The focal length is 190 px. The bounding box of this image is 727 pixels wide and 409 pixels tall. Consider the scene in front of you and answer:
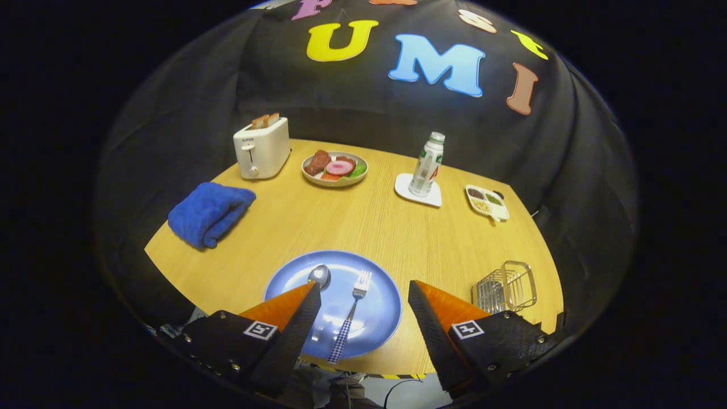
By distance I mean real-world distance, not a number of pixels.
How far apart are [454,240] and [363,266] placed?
225 millimetres

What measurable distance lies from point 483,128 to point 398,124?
341 mm

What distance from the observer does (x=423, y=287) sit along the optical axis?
129 millimetres

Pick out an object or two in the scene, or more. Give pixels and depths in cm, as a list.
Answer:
- coaster [405, 191]: 51.8 cm
- food plate [335, 168]: 53.2 cm
- matt wood-grain table [364, 228]: 39.4 cm
- glossy plate [375, 318]: 23.3 cm
- bottle [427, 165]: 43.8 cm

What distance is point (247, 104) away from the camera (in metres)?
0.649

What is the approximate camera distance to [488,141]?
581 mm

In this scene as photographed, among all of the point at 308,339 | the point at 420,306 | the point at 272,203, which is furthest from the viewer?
the point at 272,203

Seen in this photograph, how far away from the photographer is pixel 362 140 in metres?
0.728

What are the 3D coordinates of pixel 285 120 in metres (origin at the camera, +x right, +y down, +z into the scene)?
(-0.266, -0.344, 0.494)

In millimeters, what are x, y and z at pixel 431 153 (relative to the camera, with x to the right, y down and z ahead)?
(158, -165, 418)

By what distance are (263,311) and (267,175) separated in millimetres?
501

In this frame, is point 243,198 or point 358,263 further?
point 243,198

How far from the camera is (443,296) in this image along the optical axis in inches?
4.32

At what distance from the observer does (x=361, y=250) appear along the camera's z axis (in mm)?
346

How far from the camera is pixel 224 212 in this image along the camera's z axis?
302 mm

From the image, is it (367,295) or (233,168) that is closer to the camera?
(367,295)

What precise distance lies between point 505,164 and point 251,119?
49.33 inches

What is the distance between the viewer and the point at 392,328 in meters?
0.210
